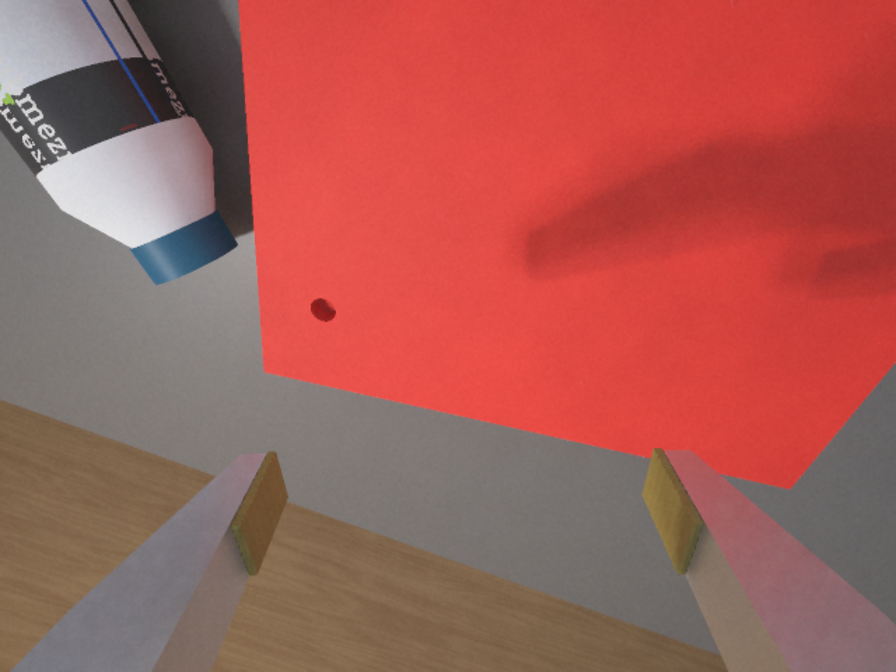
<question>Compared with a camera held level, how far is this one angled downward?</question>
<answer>~58°</answer>
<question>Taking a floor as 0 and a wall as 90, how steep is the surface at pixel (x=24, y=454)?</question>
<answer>~90°</answer>
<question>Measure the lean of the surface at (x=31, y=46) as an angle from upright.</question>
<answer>~59°</answer>
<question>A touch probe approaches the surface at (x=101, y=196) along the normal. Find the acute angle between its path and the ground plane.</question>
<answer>~60°</answer>
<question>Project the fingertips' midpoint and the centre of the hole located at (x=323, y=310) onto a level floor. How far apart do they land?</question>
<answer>~58 mm</answer>
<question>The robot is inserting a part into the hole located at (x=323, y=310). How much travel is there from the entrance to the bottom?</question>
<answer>~6 mm</answer>
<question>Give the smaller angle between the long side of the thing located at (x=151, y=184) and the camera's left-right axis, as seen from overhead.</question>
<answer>~69°</answer>
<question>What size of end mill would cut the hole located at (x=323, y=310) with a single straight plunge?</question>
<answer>~9 mm</answer>
